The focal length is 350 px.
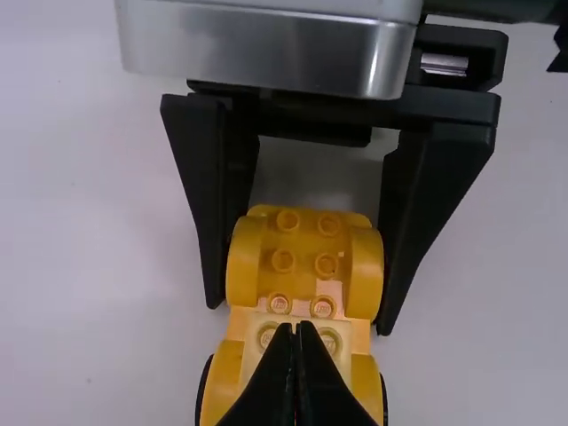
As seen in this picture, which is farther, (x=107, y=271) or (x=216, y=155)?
(x=107, y=271)

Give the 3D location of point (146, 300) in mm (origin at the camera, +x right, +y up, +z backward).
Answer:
(-61, -36, -146)

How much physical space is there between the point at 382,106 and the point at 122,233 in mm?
124

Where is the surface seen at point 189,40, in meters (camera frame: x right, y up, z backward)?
(-0.015, 0.026, -0.051)

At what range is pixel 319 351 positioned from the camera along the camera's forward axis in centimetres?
7.3

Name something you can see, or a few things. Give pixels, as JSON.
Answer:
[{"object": "pale yellow block", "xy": [259, 357]}]

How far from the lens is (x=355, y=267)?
0.394 ft

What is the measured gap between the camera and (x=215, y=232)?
0.411ft

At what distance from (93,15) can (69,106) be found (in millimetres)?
68

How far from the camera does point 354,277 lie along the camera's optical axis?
0.120 metres

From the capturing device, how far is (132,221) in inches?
6.27

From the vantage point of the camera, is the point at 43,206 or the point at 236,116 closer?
the point at 236,116

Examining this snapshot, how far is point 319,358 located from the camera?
70 millimetres

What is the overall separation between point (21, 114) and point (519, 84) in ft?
0.886

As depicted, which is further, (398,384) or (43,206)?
(43,206)

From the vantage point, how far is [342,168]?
0.170 meters

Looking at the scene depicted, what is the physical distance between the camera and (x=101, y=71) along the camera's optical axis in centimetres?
19.3

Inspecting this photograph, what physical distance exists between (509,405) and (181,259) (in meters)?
0.144
